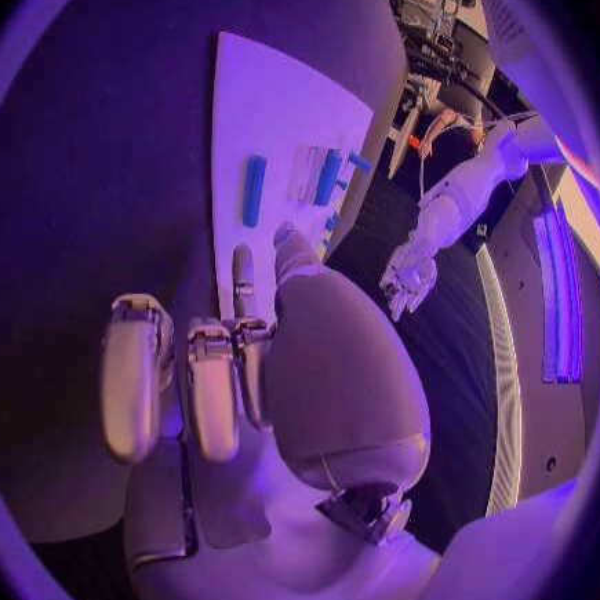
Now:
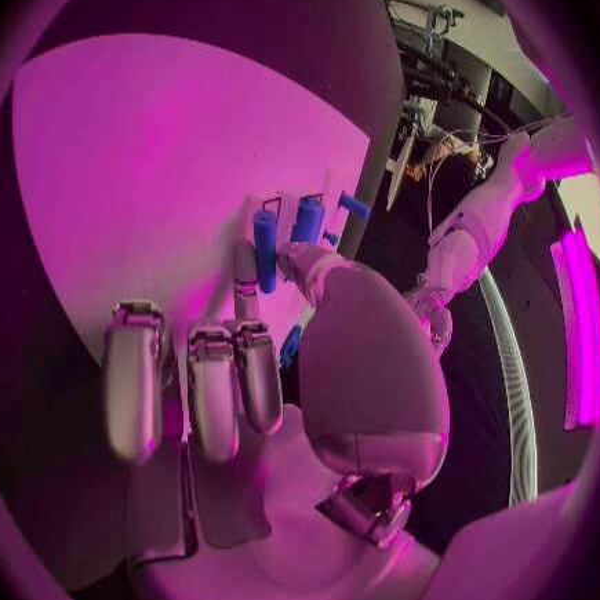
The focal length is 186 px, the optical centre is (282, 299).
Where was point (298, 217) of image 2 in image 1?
[326, 160]
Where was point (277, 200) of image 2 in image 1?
[316, 149]
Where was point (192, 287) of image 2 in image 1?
[267, 192]
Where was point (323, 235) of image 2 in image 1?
[336, 181]
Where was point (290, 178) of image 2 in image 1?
[320, 137]
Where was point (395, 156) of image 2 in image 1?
[398, 126]
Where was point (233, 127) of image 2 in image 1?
[299, 104]
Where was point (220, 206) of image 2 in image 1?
[287, 146]
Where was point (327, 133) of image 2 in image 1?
[344, 109]
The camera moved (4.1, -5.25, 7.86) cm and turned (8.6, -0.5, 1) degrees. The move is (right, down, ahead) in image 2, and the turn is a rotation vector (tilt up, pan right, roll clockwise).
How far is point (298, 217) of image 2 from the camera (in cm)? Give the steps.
Match in image 1: (326, 160)
Lens distortion: too large to triangulate
Estimated depth ≈ 14.4 cm
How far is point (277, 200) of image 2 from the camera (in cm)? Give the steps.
Match in image 1: (316, 149)
Lens distortion: too large to triangulate
Estimated depth ≈ 12.5 cm
